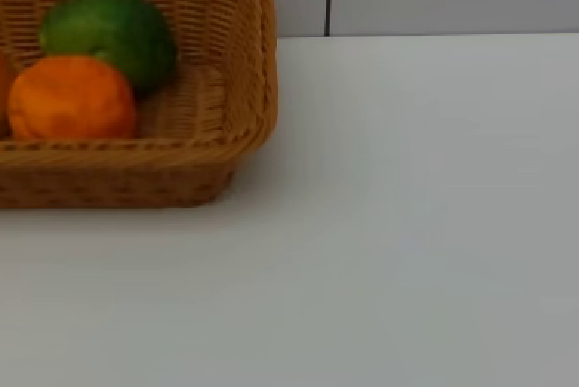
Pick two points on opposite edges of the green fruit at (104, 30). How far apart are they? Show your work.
Actual size ≈ 8.8 cm
Edge pixels: (52, 7), (175, 62)
Size in pixels = √((175 − 52)² + (62 − 7)²) = 135 px
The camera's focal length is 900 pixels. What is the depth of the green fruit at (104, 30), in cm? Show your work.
Distance = focal length × actual size ÷ size in pixels = 900 × 8.8 ÷ 135 = 58.7 cm
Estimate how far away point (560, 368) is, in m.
0.48
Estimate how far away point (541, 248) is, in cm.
54.0
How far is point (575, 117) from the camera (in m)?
0.63
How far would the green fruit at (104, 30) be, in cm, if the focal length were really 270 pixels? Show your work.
Distance = focal length × actual size ÷ size in pixels = 270 × 8.8 ÷ 135 = 17.6 cm
